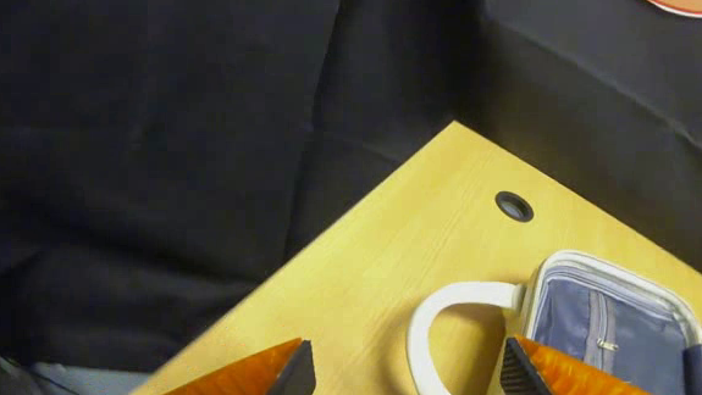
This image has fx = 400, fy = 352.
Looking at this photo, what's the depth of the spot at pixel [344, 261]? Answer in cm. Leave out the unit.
29.2
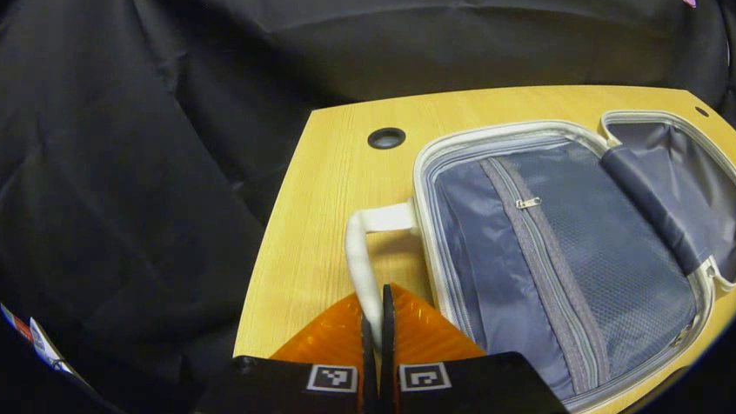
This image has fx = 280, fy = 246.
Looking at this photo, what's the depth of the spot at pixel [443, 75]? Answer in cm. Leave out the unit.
40.3
